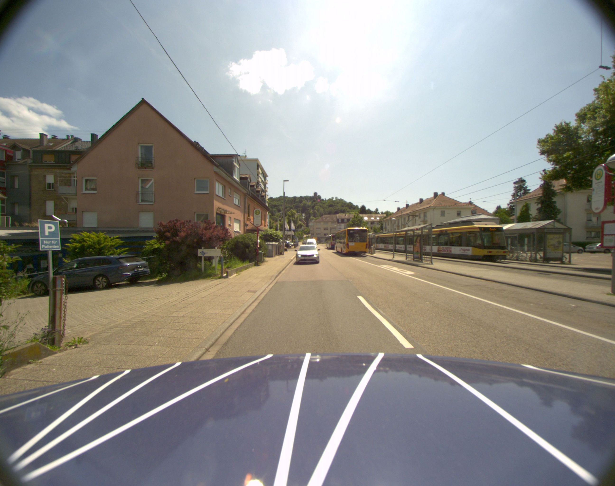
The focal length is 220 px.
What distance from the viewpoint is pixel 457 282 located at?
8.45 metres

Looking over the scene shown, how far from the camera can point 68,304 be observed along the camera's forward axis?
7263 mm

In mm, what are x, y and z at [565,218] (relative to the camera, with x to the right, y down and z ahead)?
(43249, -4556, 36391)

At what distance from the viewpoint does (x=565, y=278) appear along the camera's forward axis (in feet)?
29.9

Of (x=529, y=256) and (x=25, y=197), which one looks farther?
(x=25, y=197)

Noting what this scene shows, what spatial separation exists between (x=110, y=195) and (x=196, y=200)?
22.8 feet

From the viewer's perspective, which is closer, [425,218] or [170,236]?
[170,236]

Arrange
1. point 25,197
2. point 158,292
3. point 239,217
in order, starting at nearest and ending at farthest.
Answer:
point 158,292 → point 239,217 → point 25,197

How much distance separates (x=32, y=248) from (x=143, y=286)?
825 cm

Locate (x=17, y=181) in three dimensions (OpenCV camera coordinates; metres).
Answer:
(-38.75, -8.44, 28.78)

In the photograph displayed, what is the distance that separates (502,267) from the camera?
42.7 feet

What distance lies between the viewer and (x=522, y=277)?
880 cm

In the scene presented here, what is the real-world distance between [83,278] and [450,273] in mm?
16651

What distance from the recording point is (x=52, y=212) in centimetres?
2884

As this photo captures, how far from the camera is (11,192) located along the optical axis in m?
28.3

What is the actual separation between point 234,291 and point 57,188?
3829 centimetres

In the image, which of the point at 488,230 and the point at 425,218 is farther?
the point at 425,218

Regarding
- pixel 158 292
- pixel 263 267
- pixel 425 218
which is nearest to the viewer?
pixel 158 292

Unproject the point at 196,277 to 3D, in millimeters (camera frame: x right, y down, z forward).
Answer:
(-4848, 1375, 9333)

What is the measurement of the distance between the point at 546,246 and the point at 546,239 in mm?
511

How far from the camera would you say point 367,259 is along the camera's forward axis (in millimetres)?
19655

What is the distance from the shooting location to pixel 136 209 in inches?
685

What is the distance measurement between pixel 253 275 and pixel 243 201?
16302mm
